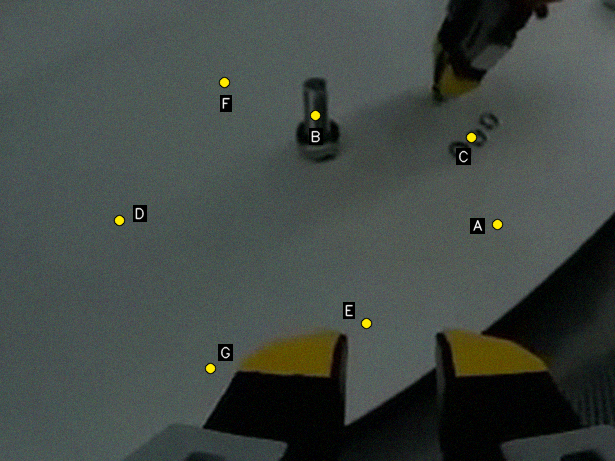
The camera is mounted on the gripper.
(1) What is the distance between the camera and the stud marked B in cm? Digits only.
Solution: 30.7
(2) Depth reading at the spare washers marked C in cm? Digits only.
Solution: 34.3
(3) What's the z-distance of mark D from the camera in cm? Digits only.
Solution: 32.1
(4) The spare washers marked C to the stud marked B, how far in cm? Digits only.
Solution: 14.4
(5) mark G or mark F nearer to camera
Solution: mark G
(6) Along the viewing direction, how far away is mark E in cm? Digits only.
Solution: 26.8
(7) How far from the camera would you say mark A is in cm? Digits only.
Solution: 29.7
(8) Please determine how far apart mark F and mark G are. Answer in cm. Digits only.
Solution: 27.7
